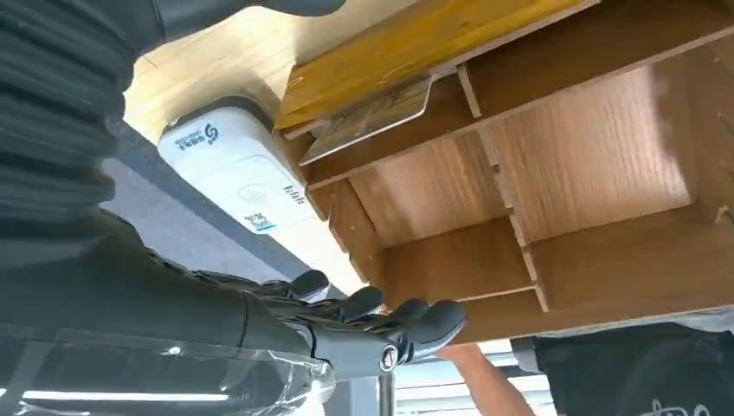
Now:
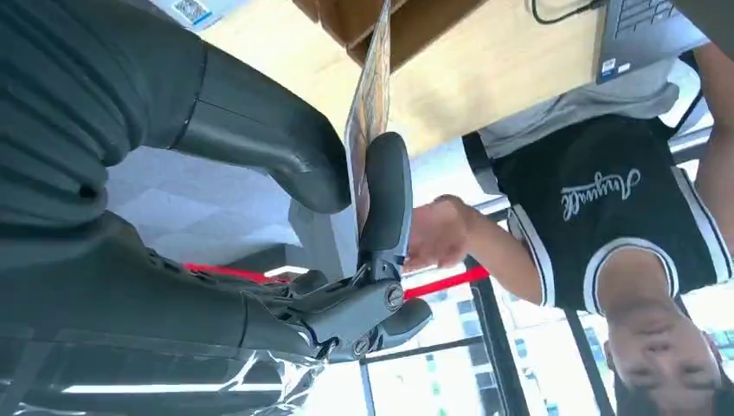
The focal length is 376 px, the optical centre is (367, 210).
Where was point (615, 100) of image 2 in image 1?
hidden
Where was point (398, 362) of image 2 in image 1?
out of view
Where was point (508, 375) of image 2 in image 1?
out of view
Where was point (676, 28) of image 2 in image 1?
out of view
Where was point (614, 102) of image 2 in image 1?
hidden
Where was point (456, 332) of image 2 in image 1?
out of view
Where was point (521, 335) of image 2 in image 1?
out of view
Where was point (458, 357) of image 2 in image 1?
out of view
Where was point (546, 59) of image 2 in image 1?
hidden
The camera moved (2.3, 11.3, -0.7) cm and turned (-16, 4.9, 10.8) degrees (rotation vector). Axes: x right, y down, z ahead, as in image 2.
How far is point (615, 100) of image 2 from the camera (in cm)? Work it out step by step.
Match in image 1: hidden, so can't triangulate
Estimated depth ≈ 87.9 cm
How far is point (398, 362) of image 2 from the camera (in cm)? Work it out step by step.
Match in image 1: out of view, so can't triangulate
Estimated depth ≈ 389.8 cm
